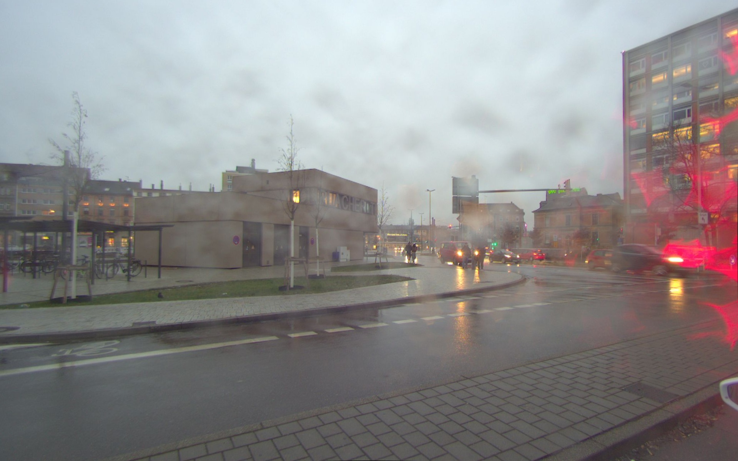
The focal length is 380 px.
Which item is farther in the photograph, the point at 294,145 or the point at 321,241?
the point at 321,241

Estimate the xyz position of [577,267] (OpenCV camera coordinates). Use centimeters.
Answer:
(3110, 505, 5708)

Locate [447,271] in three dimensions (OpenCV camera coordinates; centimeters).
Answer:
(396, 192, 1969)

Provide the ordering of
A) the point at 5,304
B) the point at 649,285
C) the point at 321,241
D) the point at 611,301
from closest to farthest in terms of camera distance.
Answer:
the point at 611,301
the point at 5,304
the point at 649,285
the point at 321,241

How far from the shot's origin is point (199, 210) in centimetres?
2399

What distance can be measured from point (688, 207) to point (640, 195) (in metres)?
53.1

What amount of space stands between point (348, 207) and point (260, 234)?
41.8 feet

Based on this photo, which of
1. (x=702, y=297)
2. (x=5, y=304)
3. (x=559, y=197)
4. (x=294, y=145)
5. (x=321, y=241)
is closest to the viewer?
(x=5, y=304)

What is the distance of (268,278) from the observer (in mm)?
18279

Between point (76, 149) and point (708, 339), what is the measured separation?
3302 centimetres

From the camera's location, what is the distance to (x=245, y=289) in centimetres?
1326

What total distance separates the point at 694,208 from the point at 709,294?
5549 mm

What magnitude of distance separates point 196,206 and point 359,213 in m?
18.1

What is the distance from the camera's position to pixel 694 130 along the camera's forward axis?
10.6m

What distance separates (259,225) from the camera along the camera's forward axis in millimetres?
25523

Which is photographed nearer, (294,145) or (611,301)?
(611,301)

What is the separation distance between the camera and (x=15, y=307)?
917 centimetres

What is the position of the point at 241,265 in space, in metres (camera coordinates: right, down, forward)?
(-8.00, 1.90, 23.14)

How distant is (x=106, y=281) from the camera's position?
15.6 meters

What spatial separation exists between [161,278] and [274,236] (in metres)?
10.9

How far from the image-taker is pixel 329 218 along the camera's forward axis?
111 ft

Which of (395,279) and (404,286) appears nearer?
(404,286)

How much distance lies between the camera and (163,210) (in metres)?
25.2
